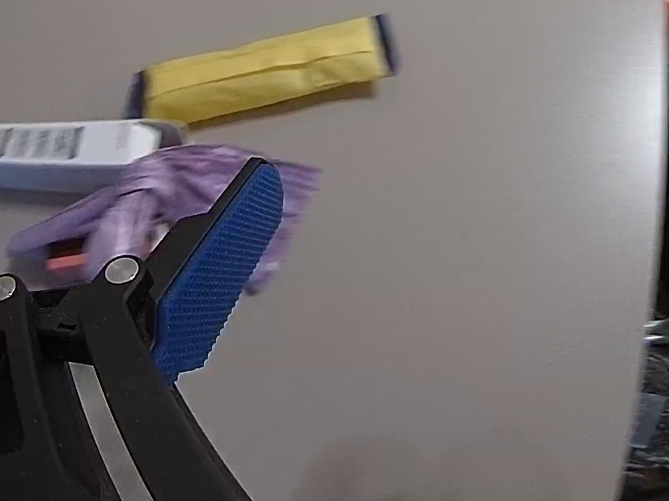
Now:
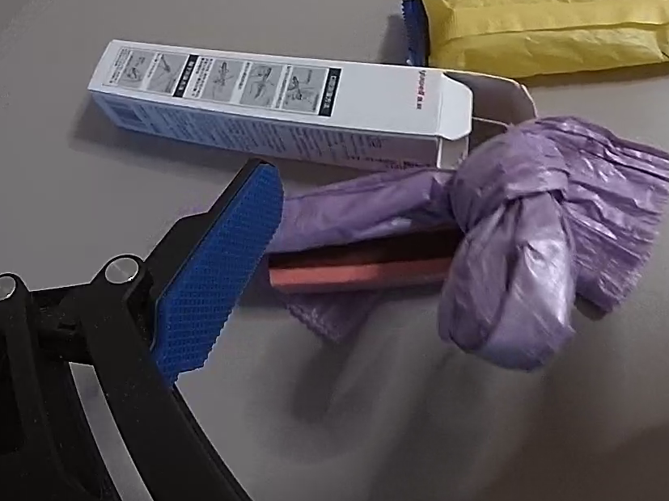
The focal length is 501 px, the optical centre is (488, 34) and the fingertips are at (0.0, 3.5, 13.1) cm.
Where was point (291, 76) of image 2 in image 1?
[57, 135]
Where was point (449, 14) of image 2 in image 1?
[151, 79]
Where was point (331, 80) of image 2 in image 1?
[76, 135]
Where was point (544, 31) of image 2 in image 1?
[209, 83]
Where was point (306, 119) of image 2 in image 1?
[63, 162]
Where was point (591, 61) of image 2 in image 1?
[250, 99]
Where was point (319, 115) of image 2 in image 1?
[69, 158]
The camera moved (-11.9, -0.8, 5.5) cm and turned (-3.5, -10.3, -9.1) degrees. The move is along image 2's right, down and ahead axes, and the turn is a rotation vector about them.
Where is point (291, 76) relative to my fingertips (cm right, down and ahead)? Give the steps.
Same point in image 1: (57, 135)
Lens distortion: too large to triangulate
Depth: about 15.9 cm
Right of the camera: about -6.6 cm
Down from the camera: about 1.4 cm
Offset = (right, down, depth) - fingertips = (-6.6, 1.4, 15.9) - (0.0, 3.5, 13.1) = (-6.6, -2.1, 2.8) cm
Would the fingertips close on that exact spot? no
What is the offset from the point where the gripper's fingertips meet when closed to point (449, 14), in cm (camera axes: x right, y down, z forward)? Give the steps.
Same point in image 1: (151, 79)
Lens distortion: too large to triangulate
Depth: about 19.0 cm
Right of the camera = (x - centre x) * depth / focal length = (449 - 488) * 19.0 / 501 = -1.5 cm
Down from the camera = (y - centre y) * depth / focal length = (14 - 34) * 19.0 / 501 = -0.8 cm
Offset = (right, down, depth) - fingertips = (-1.5, -0.8, 19.0) - (0.0, 3.5, 13.1) = (-1.5, -4.3, 5.9) cm
Would the fingertips close on that exact spot? no
